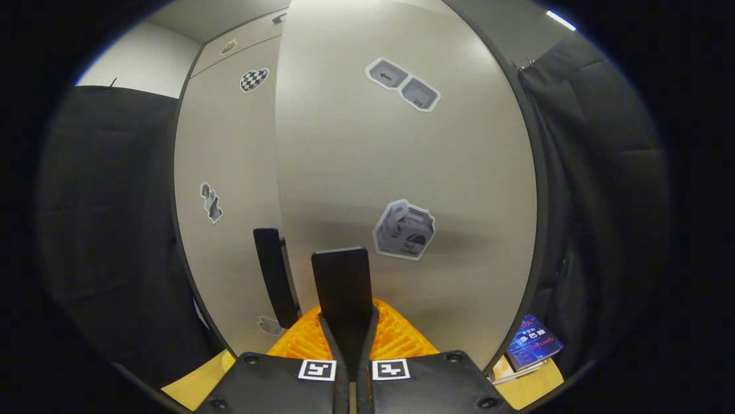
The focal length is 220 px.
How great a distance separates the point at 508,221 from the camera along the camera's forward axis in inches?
5.58

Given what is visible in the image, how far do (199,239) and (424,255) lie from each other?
216 mm

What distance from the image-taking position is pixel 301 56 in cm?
13.5

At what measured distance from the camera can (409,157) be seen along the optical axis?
0.142 metres

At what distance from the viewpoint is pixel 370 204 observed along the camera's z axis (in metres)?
0.144

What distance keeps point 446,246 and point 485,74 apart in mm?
172

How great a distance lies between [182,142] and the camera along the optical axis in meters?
0.161

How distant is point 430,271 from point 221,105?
0.840 ft

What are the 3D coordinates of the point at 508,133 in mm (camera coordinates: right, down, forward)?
(116, -67, 135)

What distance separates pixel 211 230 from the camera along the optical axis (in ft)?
0.537

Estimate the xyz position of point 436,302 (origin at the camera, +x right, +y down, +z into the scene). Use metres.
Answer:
(0.057, 0.086, 0.150)

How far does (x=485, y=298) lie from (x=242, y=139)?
0.261m

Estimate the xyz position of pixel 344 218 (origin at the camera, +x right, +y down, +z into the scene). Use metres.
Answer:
(-0.016, 0.009, 0.145)

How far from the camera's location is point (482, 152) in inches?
5.49

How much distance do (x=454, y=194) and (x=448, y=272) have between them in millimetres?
66

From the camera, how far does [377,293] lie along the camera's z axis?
0.482 ft

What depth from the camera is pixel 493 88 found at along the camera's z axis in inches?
5.21

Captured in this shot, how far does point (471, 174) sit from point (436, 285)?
0.322ft
